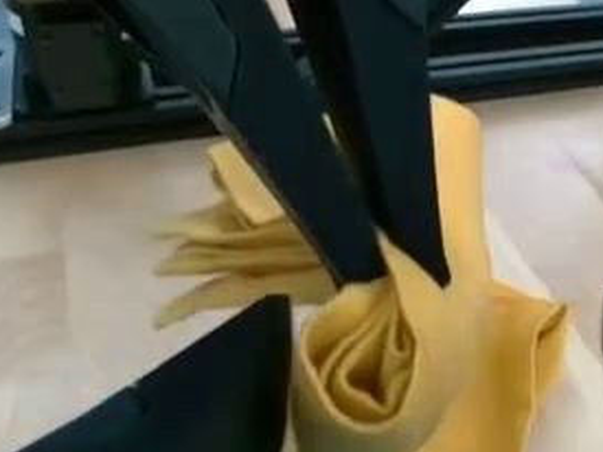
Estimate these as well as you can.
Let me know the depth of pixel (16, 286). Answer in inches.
Its depth is about 10.9in.

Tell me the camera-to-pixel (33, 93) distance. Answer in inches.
The camera is 12.9in from pixel (33, 93).

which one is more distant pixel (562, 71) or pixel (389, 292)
Pixel (562, 71) is further.

